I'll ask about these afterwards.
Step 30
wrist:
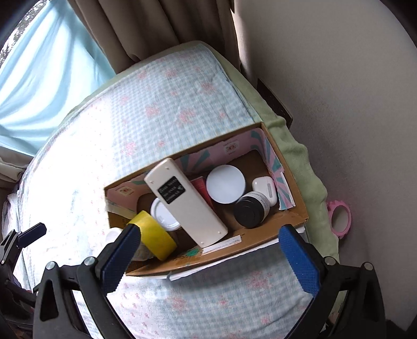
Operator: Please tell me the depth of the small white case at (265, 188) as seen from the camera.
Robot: 288mm
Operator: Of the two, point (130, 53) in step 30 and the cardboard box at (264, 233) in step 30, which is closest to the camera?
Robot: The cardboard box at (264, 233) in step 30
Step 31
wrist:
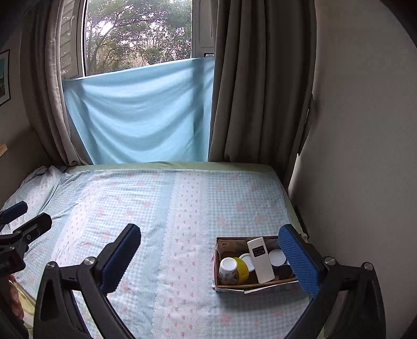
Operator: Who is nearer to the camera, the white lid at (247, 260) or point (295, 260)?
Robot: Point (295, 260)
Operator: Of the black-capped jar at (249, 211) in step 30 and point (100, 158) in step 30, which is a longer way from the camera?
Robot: Point (100, 158) in step 30
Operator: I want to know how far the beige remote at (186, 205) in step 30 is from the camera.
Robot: 246mm
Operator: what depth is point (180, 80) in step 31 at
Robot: 922mm
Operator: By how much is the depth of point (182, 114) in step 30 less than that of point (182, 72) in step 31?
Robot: 491mm
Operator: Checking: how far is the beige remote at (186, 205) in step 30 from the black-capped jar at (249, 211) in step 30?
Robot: 103mm
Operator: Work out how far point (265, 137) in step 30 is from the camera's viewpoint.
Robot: 242mm
